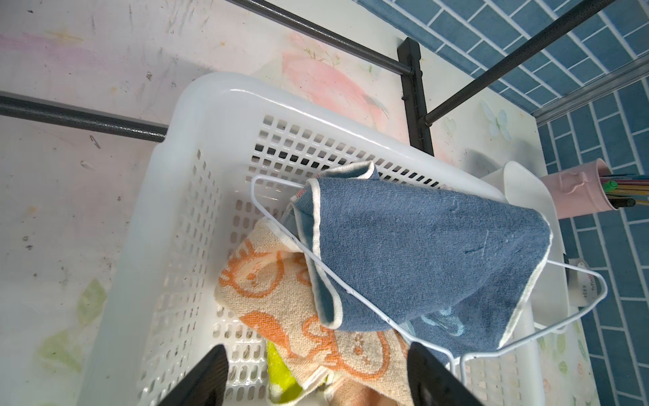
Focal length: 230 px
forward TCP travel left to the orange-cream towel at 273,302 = 5.6 cm
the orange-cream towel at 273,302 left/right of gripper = Left
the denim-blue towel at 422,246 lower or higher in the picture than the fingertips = Higher
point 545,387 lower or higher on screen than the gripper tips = Lower
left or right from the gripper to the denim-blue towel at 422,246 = Right
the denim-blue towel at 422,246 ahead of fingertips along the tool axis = 10.9 cm
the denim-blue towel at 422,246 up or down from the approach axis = Down
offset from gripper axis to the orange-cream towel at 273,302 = Left by 3.1 cm / down by 3.5 cm
